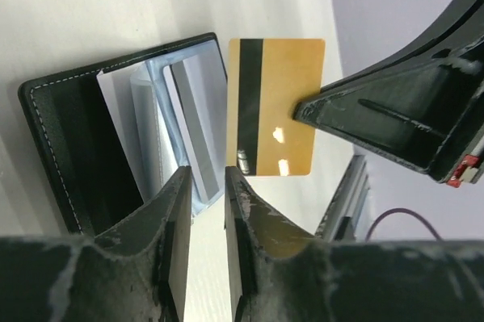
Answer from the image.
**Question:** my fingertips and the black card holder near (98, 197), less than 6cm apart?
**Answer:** Yes

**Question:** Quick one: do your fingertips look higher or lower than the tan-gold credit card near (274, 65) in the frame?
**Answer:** Lower

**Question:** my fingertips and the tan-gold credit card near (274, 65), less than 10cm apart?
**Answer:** Yes

